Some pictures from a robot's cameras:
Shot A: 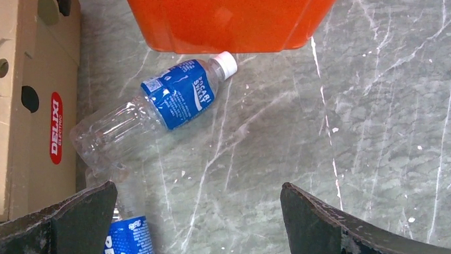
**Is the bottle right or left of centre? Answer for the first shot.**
left

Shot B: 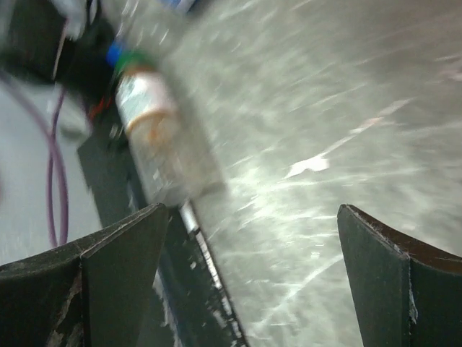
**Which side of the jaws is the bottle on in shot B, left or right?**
left

